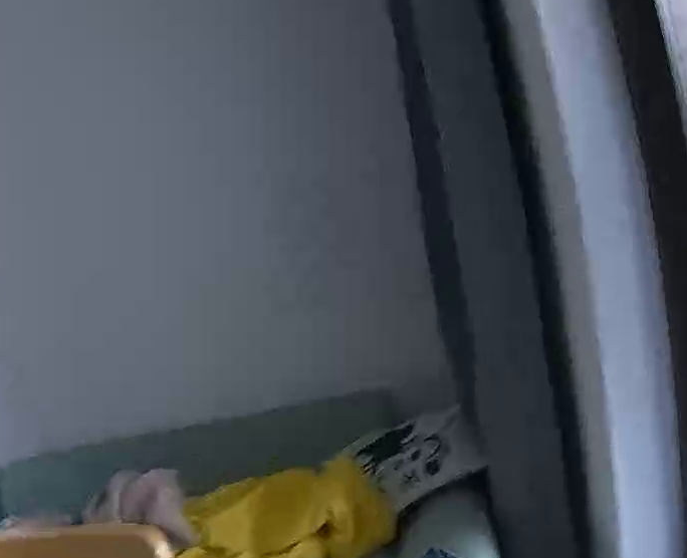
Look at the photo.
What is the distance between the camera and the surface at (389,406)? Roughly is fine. 1.7 m
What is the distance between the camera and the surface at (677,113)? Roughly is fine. 0.9 m
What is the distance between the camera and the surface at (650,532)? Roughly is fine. 1.0 m
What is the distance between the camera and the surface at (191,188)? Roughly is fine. 1.8 m
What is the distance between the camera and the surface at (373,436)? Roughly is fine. 1.6 m
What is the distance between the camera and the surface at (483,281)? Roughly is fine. 1.2 m
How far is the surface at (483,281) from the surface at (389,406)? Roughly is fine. 0.6 m
